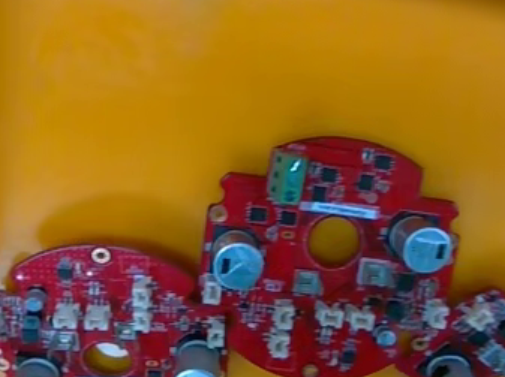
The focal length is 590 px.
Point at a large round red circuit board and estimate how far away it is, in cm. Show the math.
Pixel: (294, 313)
Edges: (203, 243), (450, 275)
Span in the image = √((450 − 203)² + (275 − 243)²) = 249 px
True span ≈ 9.1 cm
Depth = focal length × true span / span in the image = 590 × 9.1 / 249 = 21.6 cm
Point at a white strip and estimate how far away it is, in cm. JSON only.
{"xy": [307, 207], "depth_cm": 20.7}
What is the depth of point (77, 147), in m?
0.209
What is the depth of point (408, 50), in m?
0.196
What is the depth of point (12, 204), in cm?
21.6
